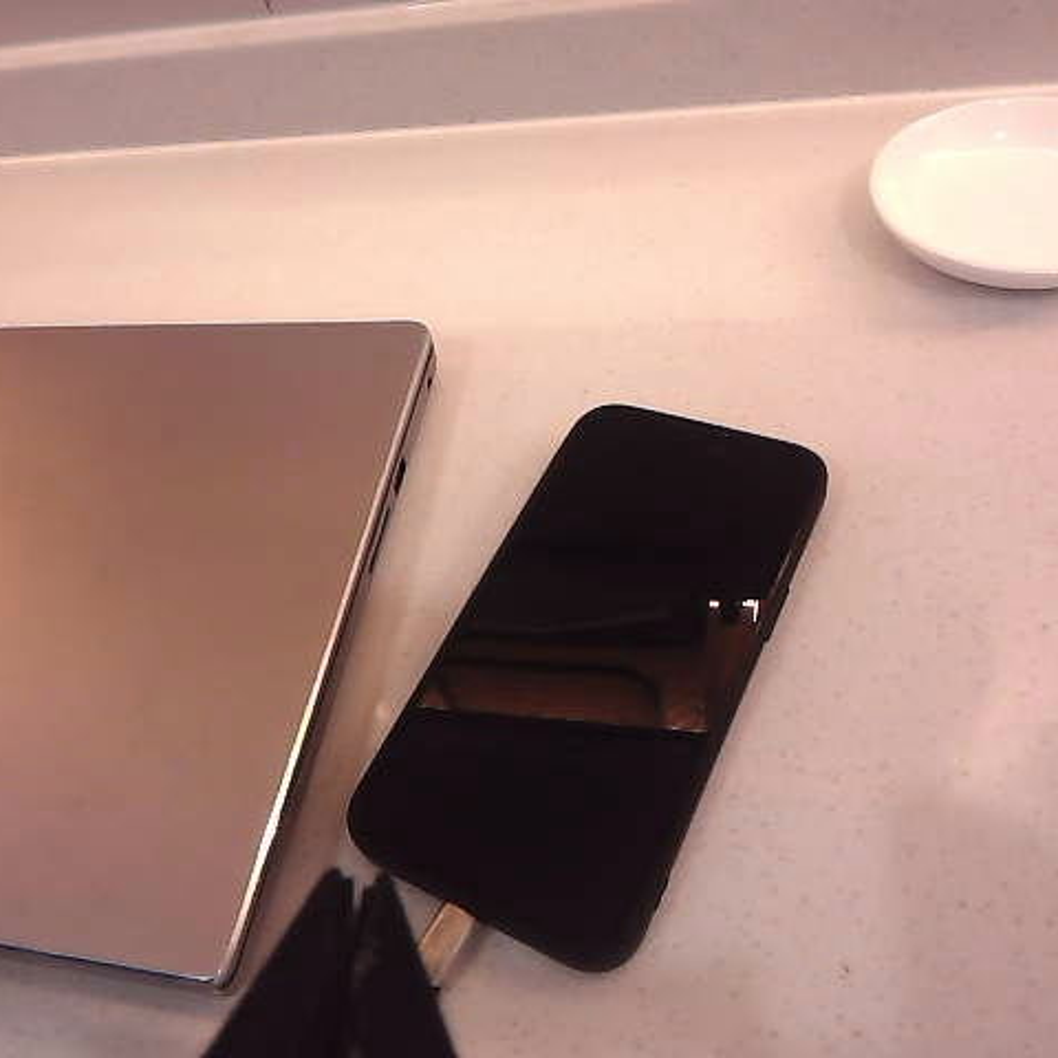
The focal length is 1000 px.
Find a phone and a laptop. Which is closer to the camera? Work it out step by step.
Phone: pixel (527, 792), depth ≈ 25.0 cm
Laptop: pixel (58, 563), depth ≈ 31.8 cm
Comparison: 25.0 < 31.8
Closer to the camera: phone
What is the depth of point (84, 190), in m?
0.510
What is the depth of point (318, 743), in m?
0.277
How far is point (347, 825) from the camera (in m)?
0.265
